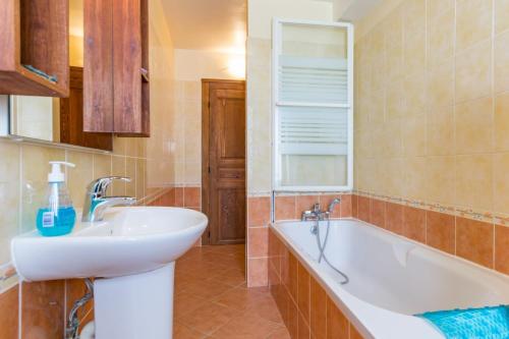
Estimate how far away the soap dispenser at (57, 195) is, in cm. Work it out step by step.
Opposite edges: (55, 160), (55, 236)
Actual size ≈ 21.4 cm
Size in the image = 236 - 160 = 76 px
Focal length ≈ 270 px
Depth = focal length × actual size / size in the image = 270 × 21.4 / 76 = 76.0 cm
